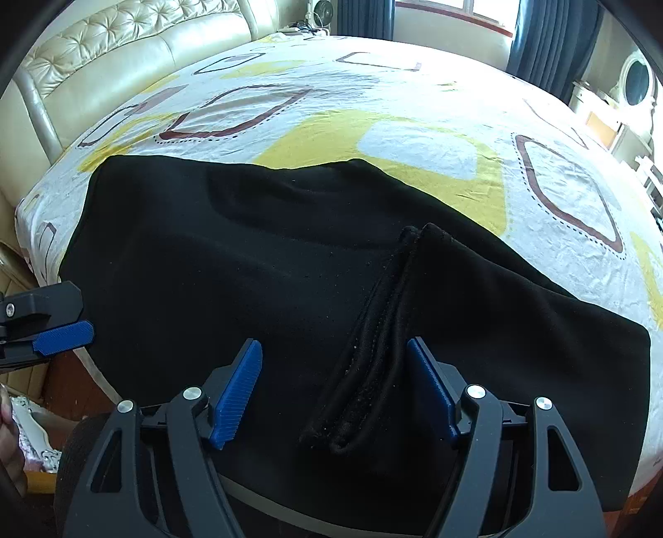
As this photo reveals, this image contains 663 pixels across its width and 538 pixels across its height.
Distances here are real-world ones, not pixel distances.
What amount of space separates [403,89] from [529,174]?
10.91 inches

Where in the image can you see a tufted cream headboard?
(125, 33)

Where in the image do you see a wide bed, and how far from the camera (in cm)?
(373, 103), 31.2 cm

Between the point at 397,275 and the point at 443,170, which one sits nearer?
the point at 397,275

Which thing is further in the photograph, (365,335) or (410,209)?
(410,209)

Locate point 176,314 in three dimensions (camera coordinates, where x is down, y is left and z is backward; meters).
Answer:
(0.021, 0.085, -0.118)

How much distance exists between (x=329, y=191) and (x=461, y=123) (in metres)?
0.28

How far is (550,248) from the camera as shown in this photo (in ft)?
0.58

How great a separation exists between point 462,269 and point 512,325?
0.04m

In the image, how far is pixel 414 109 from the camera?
309 millimetres

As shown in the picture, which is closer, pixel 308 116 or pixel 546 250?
pixel 546 250

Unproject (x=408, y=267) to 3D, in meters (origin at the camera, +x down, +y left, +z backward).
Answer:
(-0.004, -0.038, -0.128)

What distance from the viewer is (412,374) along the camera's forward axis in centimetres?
10.2

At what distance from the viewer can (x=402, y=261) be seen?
0.13m

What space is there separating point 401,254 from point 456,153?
197mm

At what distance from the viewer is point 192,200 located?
0.529 ft

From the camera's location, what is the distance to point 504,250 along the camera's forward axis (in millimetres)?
146

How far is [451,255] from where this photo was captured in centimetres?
12.5

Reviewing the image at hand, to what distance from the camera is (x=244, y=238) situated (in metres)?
0.15
